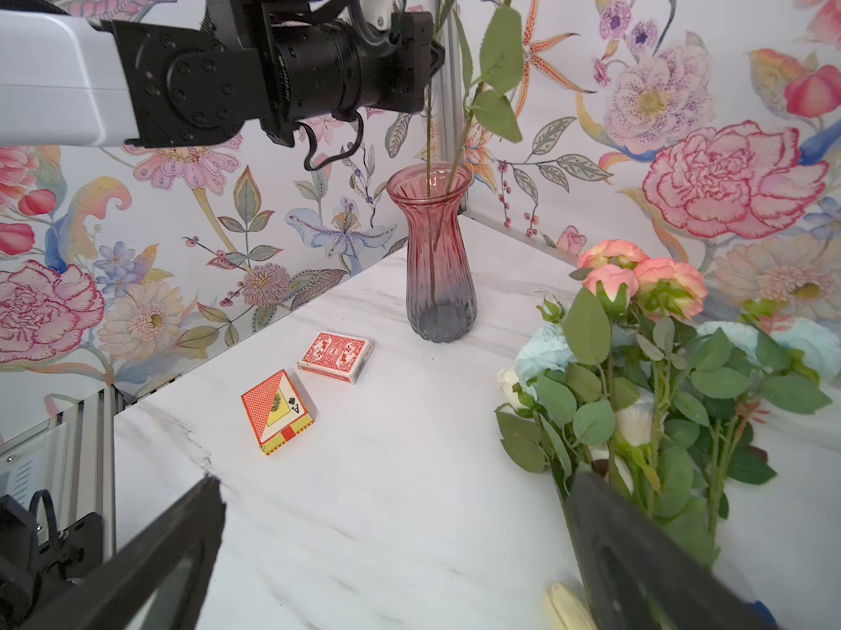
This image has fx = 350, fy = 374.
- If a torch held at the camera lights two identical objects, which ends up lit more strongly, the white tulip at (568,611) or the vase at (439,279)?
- the white tulip
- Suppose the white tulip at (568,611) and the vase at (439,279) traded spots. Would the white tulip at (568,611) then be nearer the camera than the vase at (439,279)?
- no
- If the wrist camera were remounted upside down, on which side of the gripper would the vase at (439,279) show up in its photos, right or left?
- left
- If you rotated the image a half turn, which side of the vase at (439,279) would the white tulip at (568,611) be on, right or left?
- left
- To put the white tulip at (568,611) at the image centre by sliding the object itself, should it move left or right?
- left
